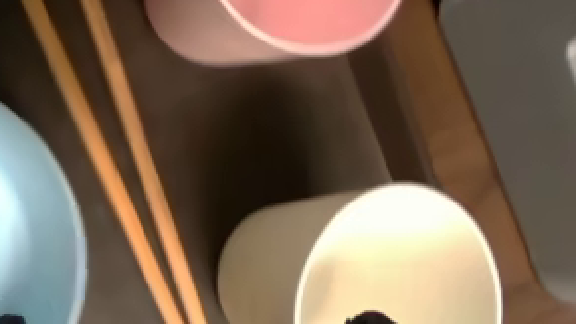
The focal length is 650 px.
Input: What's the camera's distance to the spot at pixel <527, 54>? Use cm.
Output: about 29.5 centimetres
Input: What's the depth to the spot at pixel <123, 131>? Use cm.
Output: about 24.3 centimetres
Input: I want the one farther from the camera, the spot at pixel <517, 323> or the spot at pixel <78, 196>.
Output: the spot at pixel <517, 323>
